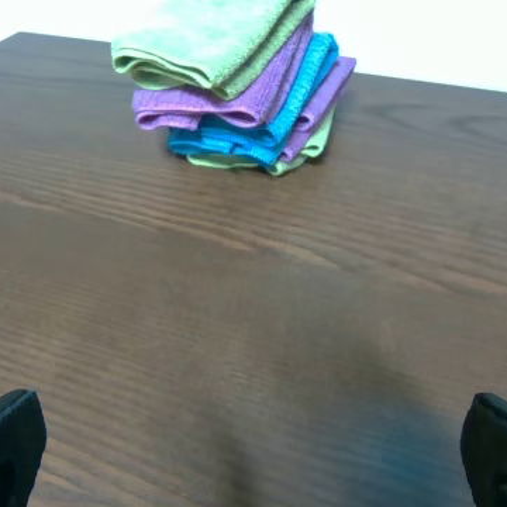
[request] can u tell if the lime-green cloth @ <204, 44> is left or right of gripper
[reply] Pretty sure it's left.
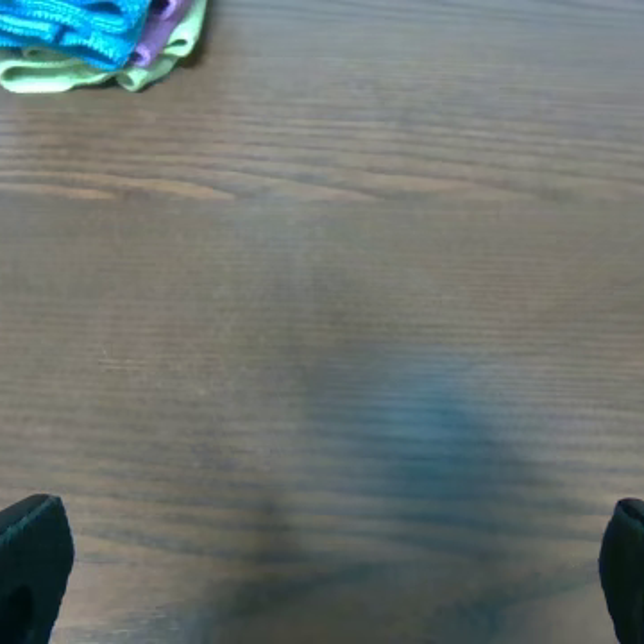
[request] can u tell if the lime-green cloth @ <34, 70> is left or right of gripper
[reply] Pretty sure it's left.
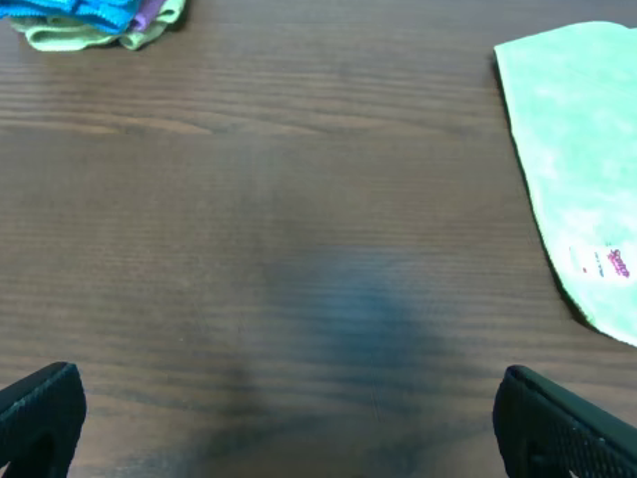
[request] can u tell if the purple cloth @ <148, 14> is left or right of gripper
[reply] Pretty sure it's left.
